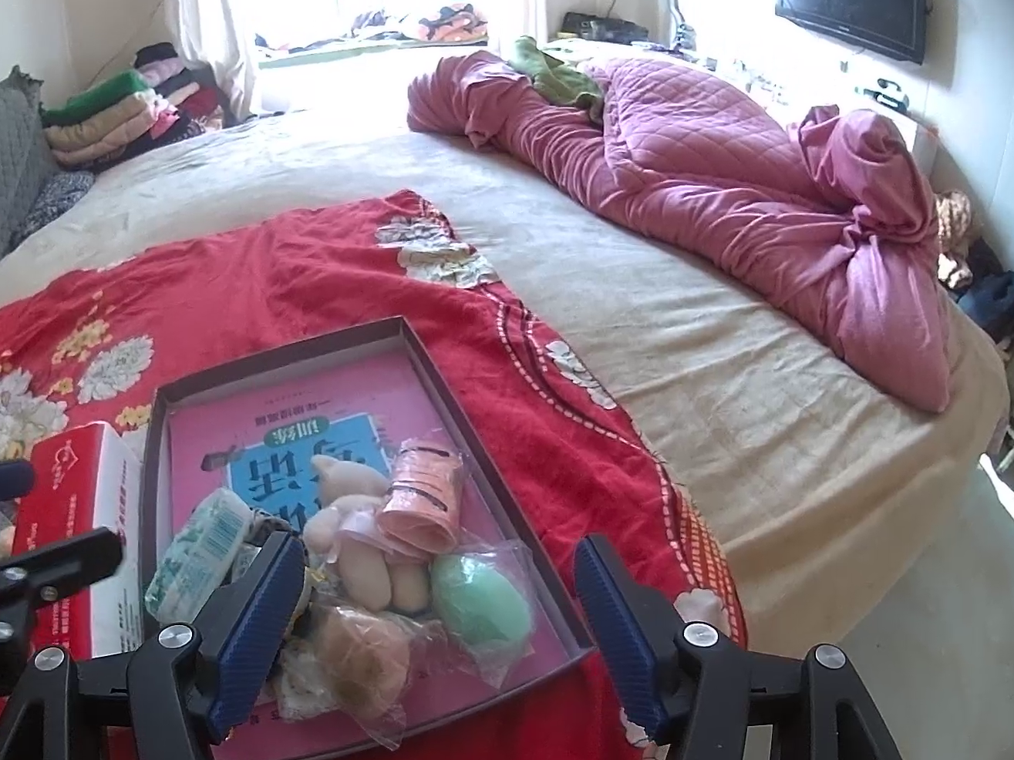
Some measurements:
Which way should I push the green tissue pack to get it farther from the pink roll: left or right, from the camera's view? Answer: Left.
Is it accurate to tell a viewer of this photo that the green tissue pack sits on the left side of the beige plush toy? Answer: Yes.
Which way should the camera turn, right or left, for the beige plush toy to still be visible after whatever is at the centre of the current view has left the frame? Answer: Left.
